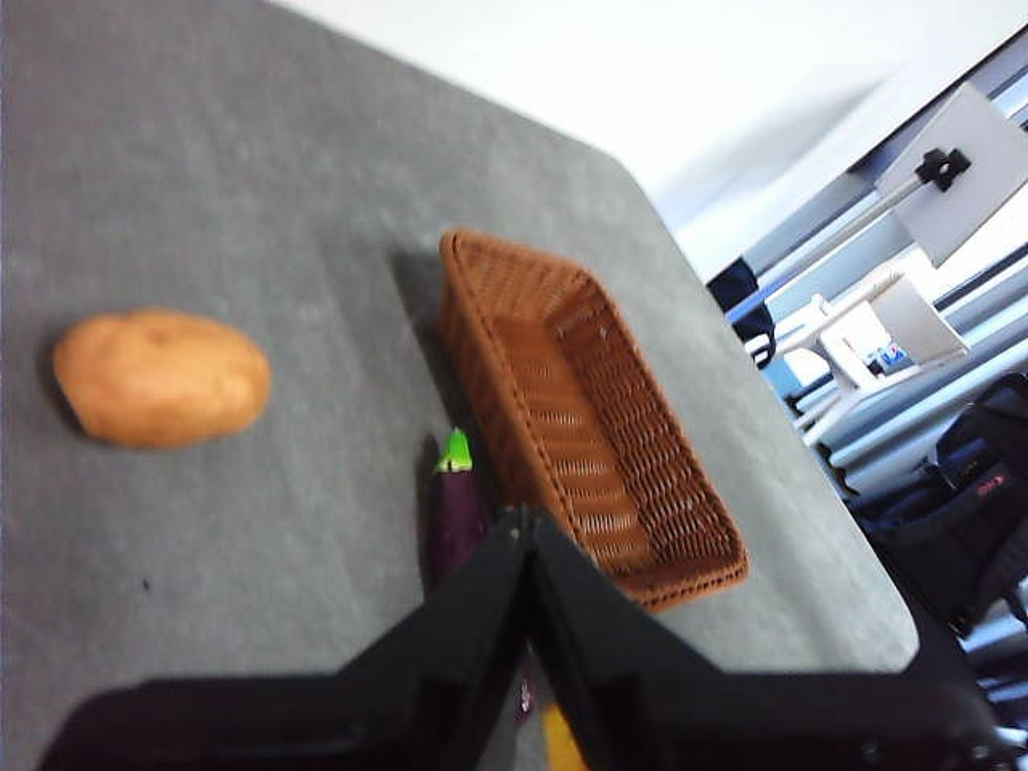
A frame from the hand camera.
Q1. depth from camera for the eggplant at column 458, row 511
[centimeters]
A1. 41.2

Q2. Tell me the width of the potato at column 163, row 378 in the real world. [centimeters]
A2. 6.1

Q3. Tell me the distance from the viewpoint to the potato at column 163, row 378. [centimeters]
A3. 30.5

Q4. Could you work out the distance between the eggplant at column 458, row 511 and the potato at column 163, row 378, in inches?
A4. 6.8

